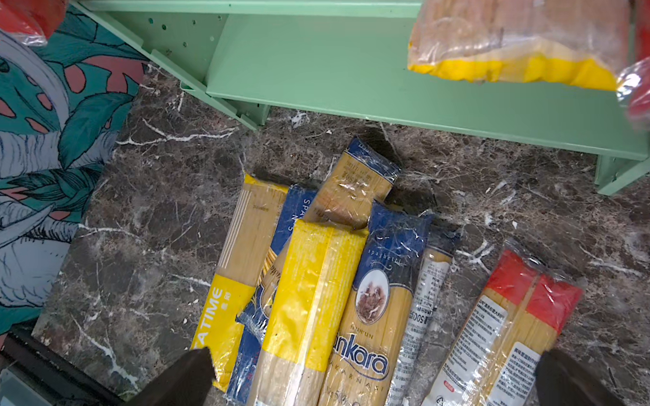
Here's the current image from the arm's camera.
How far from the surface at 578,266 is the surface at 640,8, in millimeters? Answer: I'd say 302 mm.
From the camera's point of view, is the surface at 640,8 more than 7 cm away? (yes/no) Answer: yes
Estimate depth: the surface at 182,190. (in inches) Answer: Close to 23.9 in.
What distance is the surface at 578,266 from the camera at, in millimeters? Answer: It's roughly 326 mm from the lens.
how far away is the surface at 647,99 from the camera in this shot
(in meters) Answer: Roughly 0.102 m from the viewpoint.
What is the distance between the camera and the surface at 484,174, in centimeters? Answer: 38.9 cm from the camera.
